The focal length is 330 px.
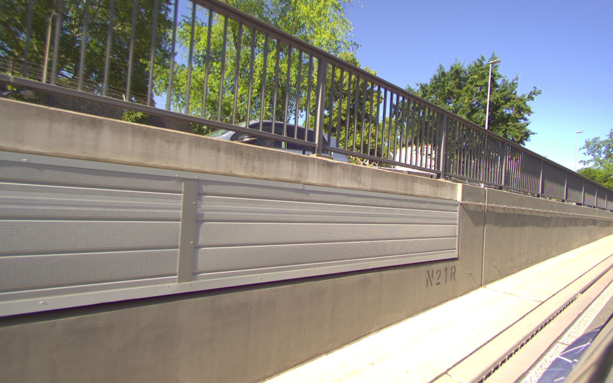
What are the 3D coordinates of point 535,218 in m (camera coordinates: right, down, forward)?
(4.68, 0.54, 6.97)

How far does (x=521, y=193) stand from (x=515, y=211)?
1.39 feet

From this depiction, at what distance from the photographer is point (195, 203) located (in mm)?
2187

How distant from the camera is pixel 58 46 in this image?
6.22 ft

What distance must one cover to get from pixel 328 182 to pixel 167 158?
4.83 ft

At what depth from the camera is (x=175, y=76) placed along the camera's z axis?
2253 mm

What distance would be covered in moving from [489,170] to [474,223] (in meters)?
1.34

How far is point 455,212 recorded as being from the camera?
468 centimetres

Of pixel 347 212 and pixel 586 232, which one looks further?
pixel 586 232

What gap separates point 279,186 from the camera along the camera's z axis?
2.66 metres

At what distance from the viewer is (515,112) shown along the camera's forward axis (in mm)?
32911

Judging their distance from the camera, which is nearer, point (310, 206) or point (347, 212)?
point (310, 206)

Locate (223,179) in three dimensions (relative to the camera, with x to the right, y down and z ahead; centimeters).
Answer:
(-58, -8, 233)

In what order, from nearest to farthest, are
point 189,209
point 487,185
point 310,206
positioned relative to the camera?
point 189,209 < point 310,206 < point 487,185

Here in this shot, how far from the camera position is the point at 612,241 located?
1139 cm

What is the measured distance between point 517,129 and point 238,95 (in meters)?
37.7

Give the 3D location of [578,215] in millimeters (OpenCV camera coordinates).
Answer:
(7639, 654, 9603)

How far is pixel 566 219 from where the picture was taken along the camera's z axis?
8.75 m

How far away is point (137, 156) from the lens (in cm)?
200

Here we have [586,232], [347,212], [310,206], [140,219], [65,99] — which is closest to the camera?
[140,219]

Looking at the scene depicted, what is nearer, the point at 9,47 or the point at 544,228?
the point at 9,47

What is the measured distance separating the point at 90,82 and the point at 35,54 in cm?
27

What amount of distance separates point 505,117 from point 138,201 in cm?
4017
